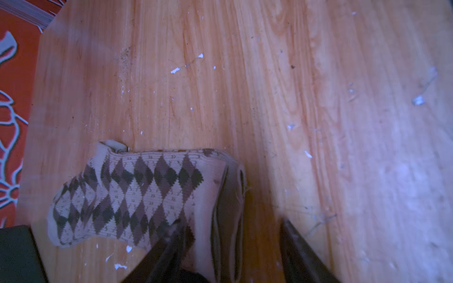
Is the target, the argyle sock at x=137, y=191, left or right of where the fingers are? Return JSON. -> {"estimate": "left"}
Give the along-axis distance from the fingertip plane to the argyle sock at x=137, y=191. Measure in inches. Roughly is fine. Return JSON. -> {"estimate_in": 2}
